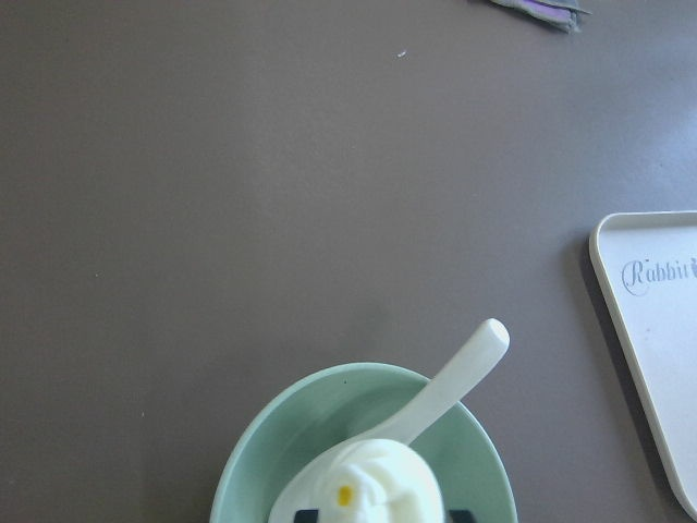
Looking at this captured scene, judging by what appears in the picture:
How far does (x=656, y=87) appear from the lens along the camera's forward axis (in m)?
0.49

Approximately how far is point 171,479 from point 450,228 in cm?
22.6

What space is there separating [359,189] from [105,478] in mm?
215

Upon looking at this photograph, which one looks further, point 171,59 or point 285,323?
point 171,59

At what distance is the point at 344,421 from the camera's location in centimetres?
25.3

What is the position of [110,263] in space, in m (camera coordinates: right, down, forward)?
(-0.125, -0.001, 0.265)

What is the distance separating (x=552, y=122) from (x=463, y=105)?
8.5cm

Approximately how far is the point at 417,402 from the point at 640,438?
19.5 cm

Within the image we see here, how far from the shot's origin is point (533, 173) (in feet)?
1.28

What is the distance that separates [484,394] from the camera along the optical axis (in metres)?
0.31

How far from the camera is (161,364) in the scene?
0.26 meters

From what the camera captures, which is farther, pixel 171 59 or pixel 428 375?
pixel 171 59

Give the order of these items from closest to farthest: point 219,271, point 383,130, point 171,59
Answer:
point 219,271
point 171,59
point 383,130

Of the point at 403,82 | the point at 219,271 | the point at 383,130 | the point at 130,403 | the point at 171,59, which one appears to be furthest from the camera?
the point at 403,82

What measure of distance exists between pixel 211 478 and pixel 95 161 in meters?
0.18

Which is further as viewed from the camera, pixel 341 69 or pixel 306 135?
pixel 341 69

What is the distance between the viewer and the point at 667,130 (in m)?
0.47

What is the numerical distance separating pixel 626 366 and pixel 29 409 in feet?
1.18

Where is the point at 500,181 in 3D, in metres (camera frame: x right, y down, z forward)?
(0.113, -0.062, 0.377)

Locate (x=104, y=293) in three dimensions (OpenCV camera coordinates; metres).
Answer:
(-0.125, 0.015, 0.259)

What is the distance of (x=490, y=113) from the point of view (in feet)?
1.31

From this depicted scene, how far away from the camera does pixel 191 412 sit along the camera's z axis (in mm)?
251

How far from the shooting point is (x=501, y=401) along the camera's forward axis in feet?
1.01
